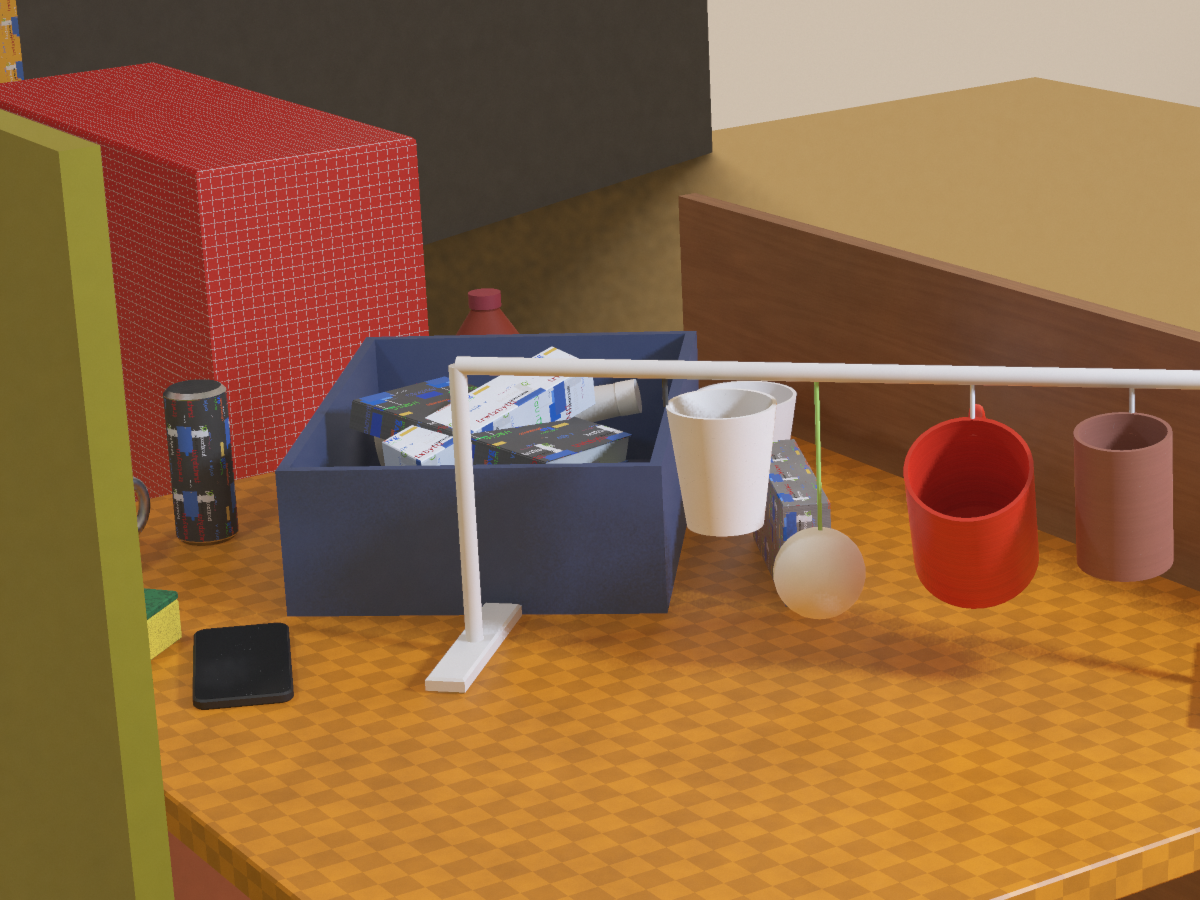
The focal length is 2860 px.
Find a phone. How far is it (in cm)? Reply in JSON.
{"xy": [242, 666], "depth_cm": 212.7}
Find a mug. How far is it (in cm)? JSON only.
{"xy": [972, 486], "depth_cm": 206.9}
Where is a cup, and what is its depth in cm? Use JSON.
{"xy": [723, 457], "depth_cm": 202.9}
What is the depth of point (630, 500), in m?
2.193
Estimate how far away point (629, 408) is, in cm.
247.7
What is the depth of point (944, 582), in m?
2.027
